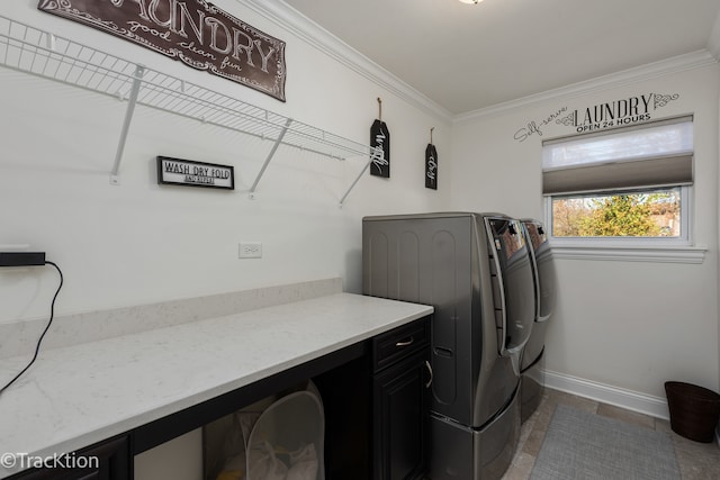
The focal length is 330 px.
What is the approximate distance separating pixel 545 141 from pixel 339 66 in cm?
186

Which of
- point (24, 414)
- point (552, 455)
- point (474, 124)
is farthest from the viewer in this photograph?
point (474, 124)

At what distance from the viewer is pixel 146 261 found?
51.3 inches

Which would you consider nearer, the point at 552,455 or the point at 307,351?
the point at 307,351

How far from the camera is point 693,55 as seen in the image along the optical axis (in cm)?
216

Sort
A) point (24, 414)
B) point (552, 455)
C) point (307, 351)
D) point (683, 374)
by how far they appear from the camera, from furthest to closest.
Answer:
point (683, 374)
point (552, 455)
point (307, 351)
point (24, 414)

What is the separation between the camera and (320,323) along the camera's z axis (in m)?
1.42

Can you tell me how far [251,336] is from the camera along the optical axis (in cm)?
123

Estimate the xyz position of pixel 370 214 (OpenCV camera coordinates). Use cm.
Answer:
(8, -19, 238)

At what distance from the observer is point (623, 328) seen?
245 cm

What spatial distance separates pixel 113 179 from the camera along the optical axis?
1219 millimetres

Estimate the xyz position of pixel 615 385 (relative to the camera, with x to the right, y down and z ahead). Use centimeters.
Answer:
(195, 110, 247)

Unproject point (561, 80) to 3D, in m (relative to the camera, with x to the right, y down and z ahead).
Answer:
(1.57, -1.24, 2.53)

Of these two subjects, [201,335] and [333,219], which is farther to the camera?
[333,219]

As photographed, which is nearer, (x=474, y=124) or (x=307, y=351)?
(x=307, y=351)

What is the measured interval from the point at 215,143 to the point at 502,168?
250 centimetres

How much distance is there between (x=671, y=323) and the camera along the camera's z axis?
2279 millimetres

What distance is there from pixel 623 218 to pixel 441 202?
1.43 m

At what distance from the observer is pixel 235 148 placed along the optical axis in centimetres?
159

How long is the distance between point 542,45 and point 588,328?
2.12 m

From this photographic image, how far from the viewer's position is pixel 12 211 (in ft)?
3.38

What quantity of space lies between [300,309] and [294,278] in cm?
26

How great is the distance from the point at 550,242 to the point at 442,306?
166 cm
